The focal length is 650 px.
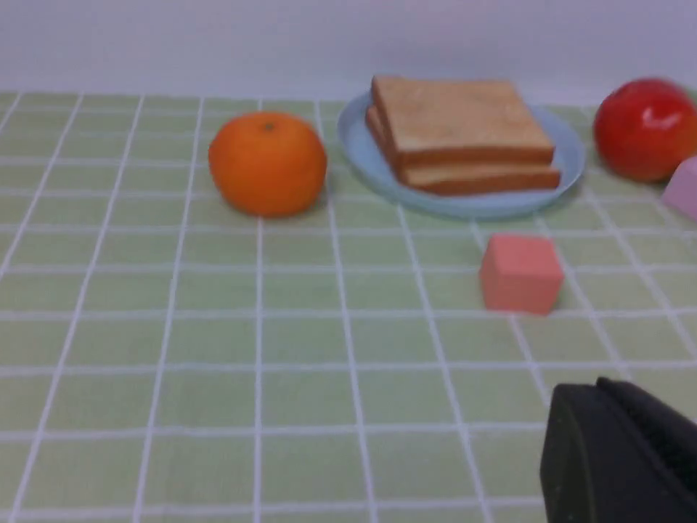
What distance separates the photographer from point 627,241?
408mm

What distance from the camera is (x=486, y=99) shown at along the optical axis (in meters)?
0.474

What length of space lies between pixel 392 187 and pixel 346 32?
0.649 ft

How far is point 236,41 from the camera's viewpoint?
0.544m

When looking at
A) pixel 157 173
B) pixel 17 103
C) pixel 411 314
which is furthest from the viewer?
pixel 17 103

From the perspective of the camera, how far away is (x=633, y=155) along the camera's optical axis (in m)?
0.451

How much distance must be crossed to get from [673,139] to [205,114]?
32.6cm

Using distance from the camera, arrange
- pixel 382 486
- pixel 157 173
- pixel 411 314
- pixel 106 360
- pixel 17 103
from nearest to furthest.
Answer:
pixel 382 486
pixel 106 360
pixel 411 314
pixel 157 173
pixel 17 103

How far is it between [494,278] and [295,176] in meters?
0.132

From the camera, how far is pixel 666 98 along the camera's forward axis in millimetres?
449

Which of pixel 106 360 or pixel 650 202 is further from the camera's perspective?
pixel 650 202

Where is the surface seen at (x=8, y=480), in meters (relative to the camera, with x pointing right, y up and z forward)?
(-0.134, -0.086, 0.257)

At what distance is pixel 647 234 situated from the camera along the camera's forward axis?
0.415 meters

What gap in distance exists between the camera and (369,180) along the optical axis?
0.427 m

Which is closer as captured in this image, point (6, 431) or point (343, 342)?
point (6, 431)

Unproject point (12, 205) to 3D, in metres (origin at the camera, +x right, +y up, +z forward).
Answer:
(-0.198, 0.033, 0.387)

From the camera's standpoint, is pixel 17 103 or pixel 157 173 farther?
pixel 17 103

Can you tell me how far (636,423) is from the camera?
9.7 centimetres

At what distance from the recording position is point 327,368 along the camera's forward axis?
1.029 feet

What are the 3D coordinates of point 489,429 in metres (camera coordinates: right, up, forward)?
(0.063, -0.076, 0.295)

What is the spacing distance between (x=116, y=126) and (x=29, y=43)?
140 millimetres

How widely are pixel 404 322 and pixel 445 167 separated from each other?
0.139m

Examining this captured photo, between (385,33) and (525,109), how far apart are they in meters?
0.152
